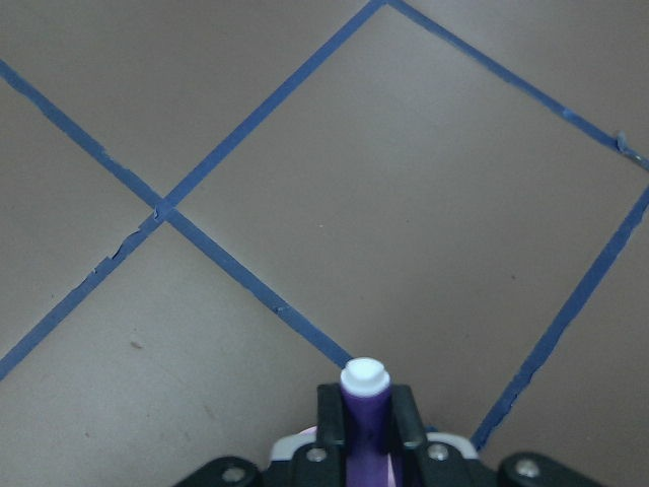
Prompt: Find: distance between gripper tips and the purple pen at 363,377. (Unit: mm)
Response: 26

